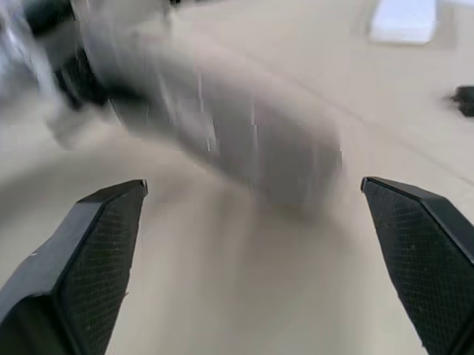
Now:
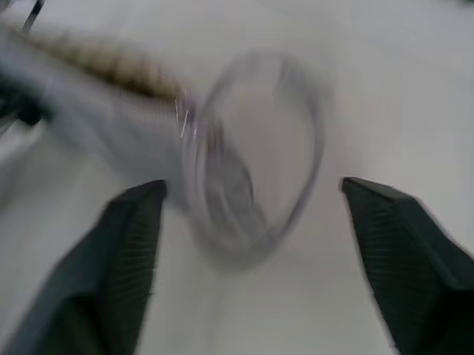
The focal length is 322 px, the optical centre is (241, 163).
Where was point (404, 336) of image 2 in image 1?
on the gripper
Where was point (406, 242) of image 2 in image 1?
on the gripper
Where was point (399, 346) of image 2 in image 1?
on the gripper
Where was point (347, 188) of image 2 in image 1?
on the gripper
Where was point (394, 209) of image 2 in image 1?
on the gripper
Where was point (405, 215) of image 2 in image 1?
on the gripper
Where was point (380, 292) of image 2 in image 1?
on the gripper
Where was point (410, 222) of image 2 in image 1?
on the gripper
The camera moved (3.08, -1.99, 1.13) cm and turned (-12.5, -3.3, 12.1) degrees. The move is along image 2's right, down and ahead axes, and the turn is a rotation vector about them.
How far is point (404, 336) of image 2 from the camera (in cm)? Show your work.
In image 1: it moves with the camera, so can't triangulate
Depth by eye ≈ 6.8 cm
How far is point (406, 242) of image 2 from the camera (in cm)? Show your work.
In image 1: it moves with the camera, so can't triangulate
Depth by eye ≈ 6.6 cm
